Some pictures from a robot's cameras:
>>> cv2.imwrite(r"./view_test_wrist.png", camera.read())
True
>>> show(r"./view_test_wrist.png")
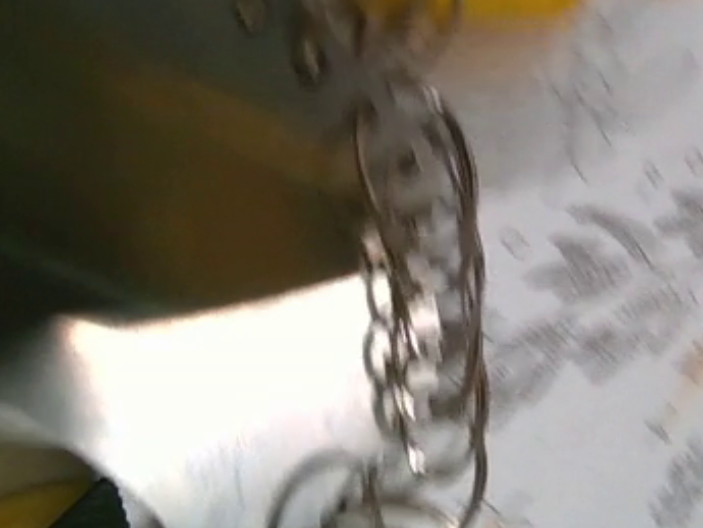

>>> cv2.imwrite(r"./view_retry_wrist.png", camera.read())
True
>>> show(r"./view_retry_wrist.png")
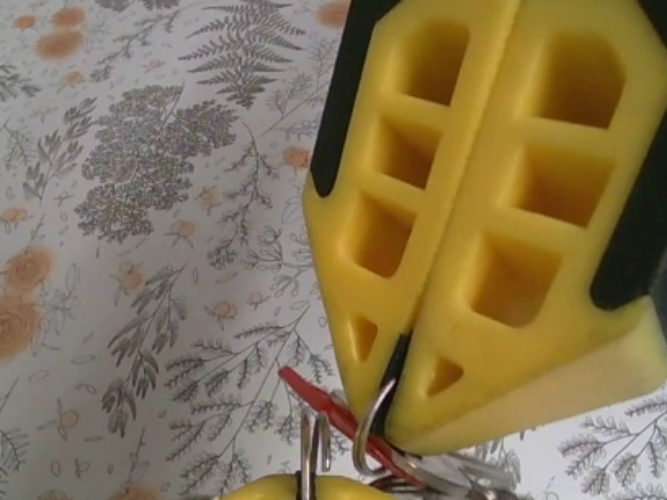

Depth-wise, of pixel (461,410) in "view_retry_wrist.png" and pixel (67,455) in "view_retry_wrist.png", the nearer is pixel (461,410) in "view_retry_wrist.png".
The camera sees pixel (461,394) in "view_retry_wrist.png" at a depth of 8.1 cm.
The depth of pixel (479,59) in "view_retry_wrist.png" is 7.9 cm.
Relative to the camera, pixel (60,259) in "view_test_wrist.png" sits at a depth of 8.7 cm.
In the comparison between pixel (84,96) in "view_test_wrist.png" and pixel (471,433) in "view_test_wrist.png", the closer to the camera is pixel (84,96) in "view_test_wrist.png".
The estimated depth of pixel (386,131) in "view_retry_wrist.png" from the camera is 9.1 cm.
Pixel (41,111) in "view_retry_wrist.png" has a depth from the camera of 47.2 cm.
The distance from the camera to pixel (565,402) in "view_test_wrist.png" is 14.6 cm.
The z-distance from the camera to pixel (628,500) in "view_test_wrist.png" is 17.0 cm.
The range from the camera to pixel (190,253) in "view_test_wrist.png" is 9.5 cm.
